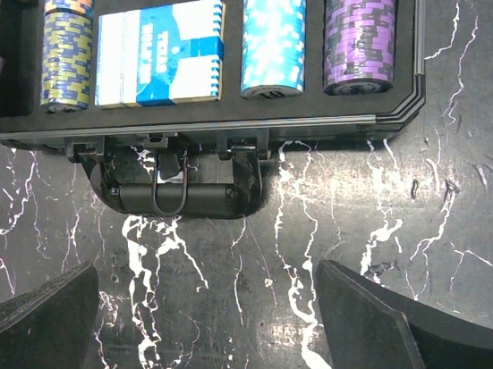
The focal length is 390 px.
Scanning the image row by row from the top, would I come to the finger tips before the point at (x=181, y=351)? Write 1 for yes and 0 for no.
1
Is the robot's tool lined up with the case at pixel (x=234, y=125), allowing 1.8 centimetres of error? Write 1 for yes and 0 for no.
0
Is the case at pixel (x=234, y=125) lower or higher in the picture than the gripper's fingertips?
higher
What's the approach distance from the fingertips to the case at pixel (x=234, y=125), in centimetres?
approx. 12.6 centimetres
